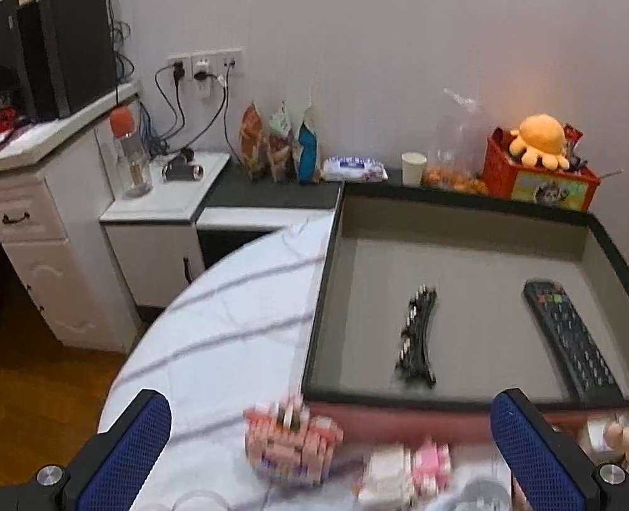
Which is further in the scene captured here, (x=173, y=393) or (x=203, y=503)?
(x=173, y=393)

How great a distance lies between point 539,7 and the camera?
0.831 meters

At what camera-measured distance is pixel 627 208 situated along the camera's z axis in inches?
46.31

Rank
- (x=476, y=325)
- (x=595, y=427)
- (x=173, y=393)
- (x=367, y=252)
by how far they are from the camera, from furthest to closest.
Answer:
(x=367, y=252), (x=476, y=325), (x=173, y=393), (x=595, y=427)

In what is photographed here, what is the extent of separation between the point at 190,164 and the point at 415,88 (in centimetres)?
71.2

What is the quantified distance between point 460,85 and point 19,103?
141.6 centimetres

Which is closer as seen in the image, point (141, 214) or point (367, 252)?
point (367, 252)

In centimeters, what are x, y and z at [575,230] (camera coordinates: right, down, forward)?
(28.5, -3.2, 35.3)

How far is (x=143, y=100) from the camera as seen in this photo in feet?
3.750

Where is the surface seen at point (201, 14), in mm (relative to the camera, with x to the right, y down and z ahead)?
(-345, -736, 975)

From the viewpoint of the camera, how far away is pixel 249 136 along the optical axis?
3.605 feet

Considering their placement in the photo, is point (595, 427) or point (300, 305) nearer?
point (595, 427)

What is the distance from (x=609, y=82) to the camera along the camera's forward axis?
35.91 inches

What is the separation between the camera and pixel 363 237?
39.2 centimetres

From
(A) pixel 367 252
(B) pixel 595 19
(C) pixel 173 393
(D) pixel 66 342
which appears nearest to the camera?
(C) pixel 173 393

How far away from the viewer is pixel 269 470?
0.201m

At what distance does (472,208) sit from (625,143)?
122.2cm

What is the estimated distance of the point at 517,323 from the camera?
0.297 m

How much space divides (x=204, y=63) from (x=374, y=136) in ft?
1.916

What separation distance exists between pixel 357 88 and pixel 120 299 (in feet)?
3.212

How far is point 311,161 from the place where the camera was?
43.16 inches

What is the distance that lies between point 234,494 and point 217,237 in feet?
2.810

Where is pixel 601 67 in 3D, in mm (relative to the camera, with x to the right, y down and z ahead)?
(923, -638, 887)
